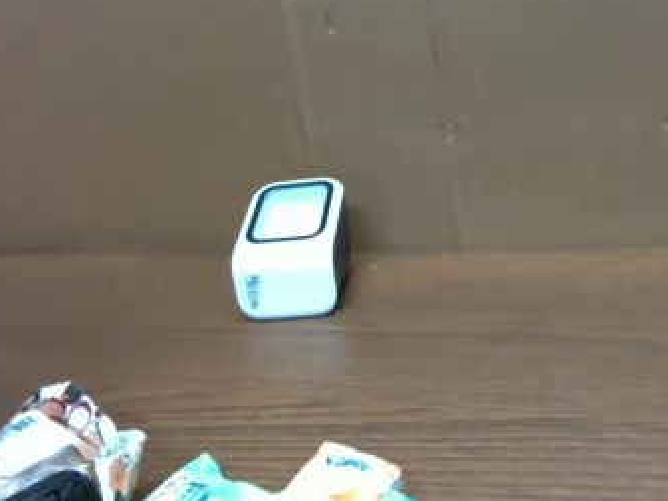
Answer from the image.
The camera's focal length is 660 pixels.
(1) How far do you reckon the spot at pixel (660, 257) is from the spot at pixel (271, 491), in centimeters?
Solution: 39.4
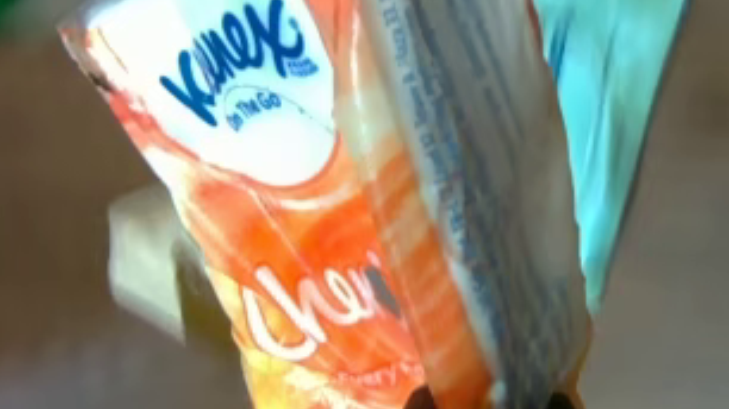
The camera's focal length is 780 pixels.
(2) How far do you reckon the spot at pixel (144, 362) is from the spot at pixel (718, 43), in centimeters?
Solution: 33.6
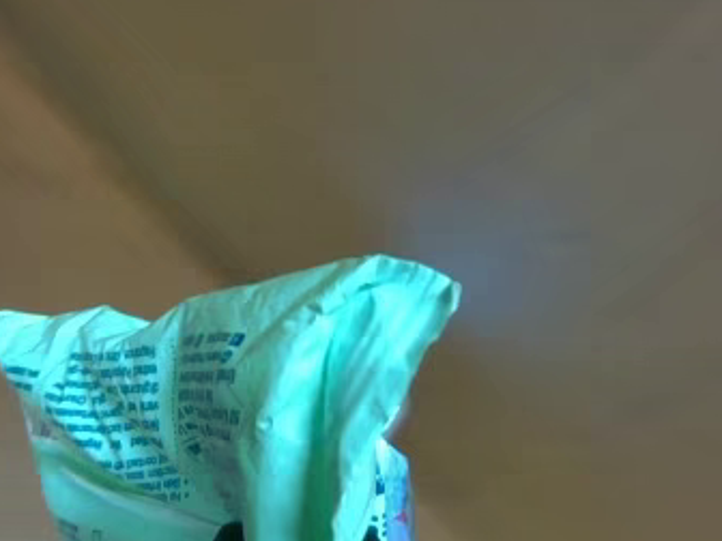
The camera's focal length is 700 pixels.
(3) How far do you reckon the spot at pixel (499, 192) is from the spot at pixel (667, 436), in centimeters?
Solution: 16.6
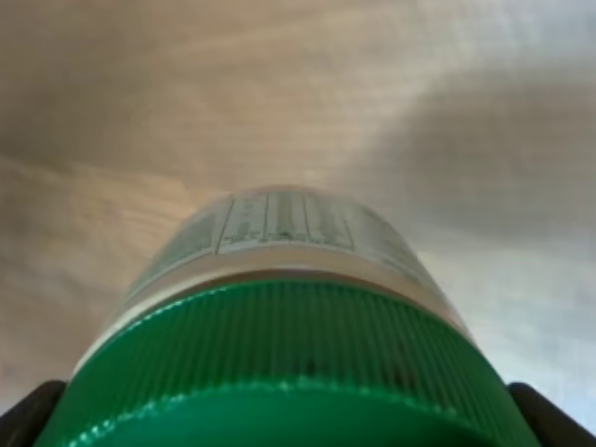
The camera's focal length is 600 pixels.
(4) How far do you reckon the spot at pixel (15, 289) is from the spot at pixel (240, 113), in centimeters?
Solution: 23.0
